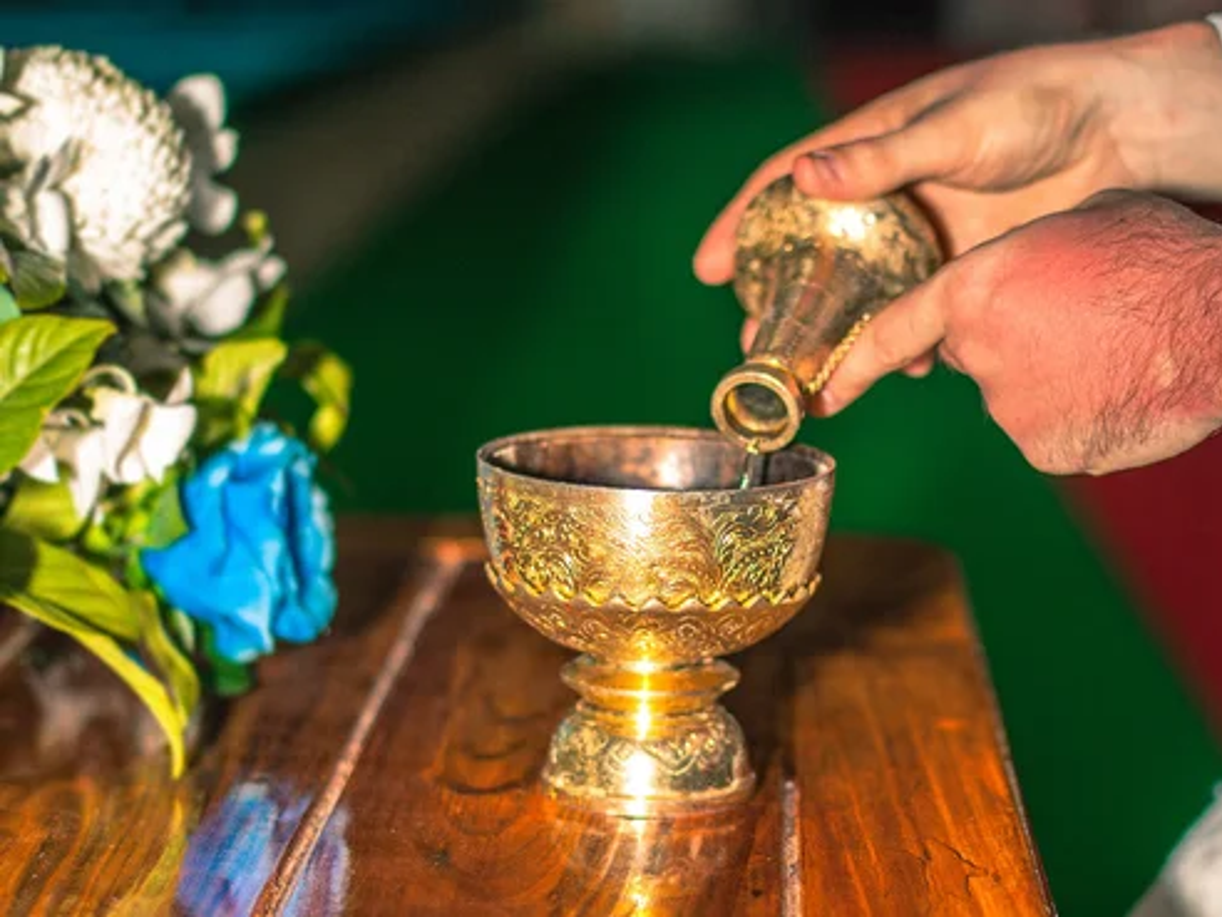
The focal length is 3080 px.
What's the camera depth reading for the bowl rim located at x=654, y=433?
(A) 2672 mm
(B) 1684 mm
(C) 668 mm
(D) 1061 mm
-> D
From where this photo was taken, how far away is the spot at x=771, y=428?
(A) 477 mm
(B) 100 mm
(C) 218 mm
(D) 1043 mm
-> D
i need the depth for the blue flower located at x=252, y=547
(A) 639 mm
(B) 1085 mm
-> B
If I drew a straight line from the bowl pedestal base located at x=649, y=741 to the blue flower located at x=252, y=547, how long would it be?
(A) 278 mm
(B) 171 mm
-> B
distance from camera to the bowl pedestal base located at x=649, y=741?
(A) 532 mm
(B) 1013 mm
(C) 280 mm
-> B
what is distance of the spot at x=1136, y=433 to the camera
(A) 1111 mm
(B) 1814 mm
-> A
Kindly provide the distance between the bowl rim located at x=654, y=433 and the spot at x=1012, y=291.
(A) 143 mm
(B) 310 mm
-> A
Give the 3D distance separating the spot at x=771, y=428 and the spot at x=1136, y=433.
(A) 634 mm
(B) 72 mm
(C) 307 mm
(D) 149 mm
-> D
